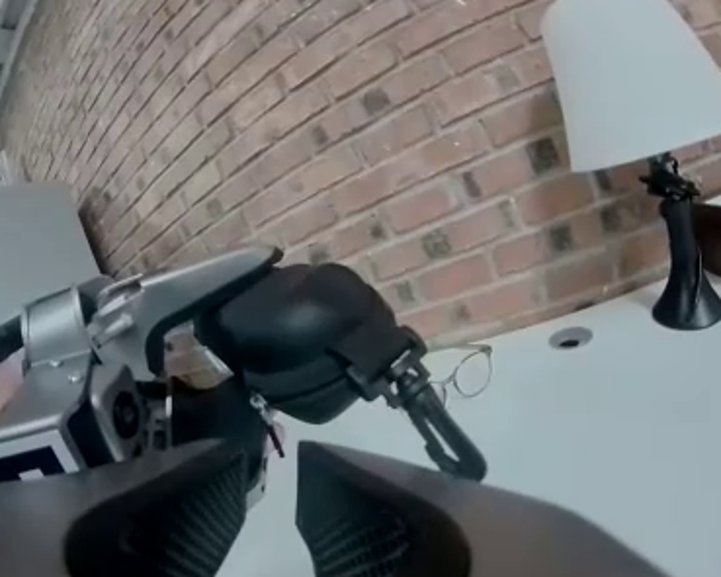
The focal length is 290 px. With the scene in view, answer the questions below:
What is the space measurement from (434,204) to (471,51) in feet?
0.77

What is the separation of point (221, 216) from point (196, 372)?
1.451 ft

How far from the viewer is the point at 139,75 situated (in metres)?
0.49

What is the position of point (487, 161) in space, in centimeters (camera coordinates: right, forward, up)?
(18.9, 41.4, 18.0)

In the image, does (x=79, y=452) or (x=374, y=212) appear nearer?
(x=79, y=452)

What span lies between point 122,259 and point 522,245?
95.0cm

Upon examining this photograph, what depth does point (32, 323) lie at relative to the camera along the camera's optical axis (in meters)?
0.07

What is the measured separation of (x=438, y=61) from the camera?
1.264 feet

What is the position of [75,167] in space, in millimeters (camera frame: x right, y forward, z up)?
(-890, 628, 415)

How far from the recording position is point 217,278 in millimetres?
134

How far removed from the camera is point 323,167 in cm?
47.2

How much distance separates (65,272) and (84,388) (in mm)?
807

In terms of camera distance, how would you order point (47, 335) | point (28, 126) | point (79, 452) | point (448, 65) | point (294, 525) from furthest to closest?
1. point (28, 126)
2. point (448, 65)
3. point (294, 525)
4. point (47, 335)
5. point (79, 452)

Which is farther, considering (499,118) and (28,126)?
(28,126)

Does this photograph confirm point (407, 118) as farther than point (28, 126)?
No

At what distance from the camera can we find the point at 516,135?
393 mm

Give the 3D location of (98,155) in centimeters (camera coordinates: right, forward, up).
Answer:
(-72.2, 58.7, 40.0)

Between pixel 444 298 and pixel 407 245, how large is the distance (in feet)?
0.34

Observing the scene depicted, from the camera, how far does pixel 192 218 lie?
0.56m

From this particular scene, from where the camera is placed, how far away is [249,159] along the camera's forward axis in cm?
49.8

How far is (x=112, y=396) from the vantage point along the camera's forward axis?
73 millimetres

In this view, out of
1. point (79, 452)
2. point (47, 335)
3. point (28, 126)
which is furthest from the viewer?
point (28, 126)

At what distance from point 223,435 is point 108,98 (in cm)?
93.2
